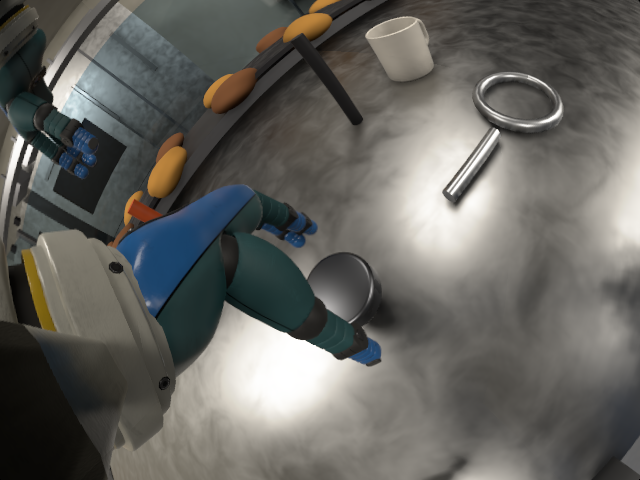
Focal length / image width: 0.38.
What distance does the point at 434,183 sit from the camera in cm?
22.5

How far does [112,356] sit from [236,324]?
0.297 meters

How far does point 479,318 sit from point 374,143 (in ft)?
0.800

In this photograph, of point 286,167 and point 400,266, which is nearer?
point 400,266

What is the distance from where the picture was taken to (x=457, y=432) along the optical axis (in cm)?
12.1

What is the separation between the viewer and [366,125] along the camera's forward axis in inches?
12.67

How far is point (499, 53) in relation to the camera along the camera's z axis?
23.0 cm

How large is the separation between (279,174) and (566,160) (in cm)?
40.4

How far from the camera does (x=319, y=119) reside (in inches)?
15.78

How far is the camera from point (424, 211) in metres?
0.220

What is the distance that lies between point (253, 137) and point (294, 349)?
0.494 meters

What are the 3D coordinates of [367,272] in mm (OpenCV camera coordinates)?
(35, 24, 174)

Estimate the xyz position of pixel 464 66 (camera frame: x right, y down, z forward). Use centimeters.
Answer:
(22.9, -27.4, 26.2)

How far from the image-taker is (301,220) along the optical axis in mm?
184

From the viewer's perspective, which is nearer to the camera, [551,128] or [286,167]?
[551,128]

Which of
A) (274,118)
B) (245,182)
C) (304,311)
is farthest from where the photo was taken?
(274,118)

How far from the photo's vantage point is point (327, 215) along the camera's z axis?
11.40 inches

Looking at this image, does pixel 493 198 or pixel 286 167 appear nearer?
pixel 493 198

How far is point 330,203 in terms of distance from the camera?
0.295 m

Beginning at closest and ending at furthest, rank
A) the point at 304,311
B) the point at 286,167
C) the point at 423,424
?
the point at 304,311, the point at 423,424, the point at 286,167

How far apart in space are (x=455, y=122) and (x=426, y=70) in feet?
0.447

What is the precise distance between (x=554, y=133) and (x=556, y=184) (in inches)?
2.89

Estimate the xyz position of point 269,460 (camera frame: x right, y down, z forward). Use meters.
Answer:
(-0.057, 0.249, 0.186)
